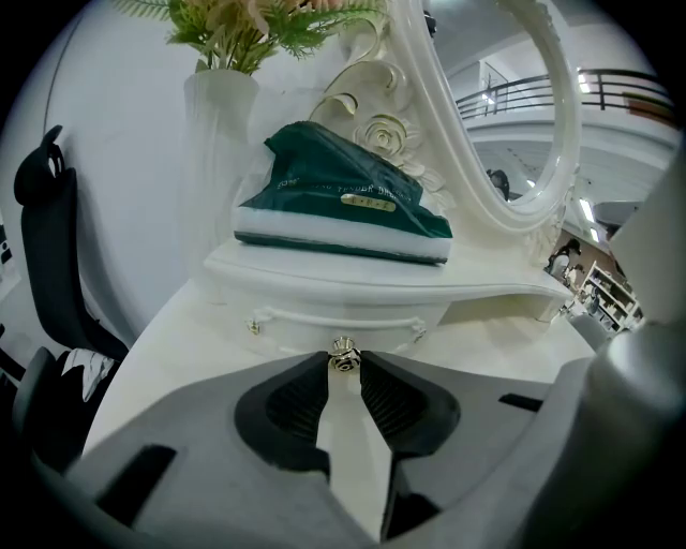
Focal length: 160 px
**Question:** Say the depth of the green tissue pack located at x=344, y=197. Answer in inches. No need to be exact.
**Answer:** 3

**Question:** what depth is the spot at x=468, y=338 at
Answer in inches. No need to be exact.
**Answer:** 7

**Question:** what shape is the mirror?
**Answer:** oval

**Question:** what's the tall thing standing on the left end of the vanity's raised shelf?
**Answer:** it's a white vase with flowers and green leaves in it.

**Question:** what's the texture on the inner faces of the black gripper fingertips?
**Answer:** ribbed, with rows of ridges

**Question:** I need to know which is nearer the camera, the spot at x=443, y=324 or the spot at x=232, y=292.
**Answer:** spot at x=232, y=292

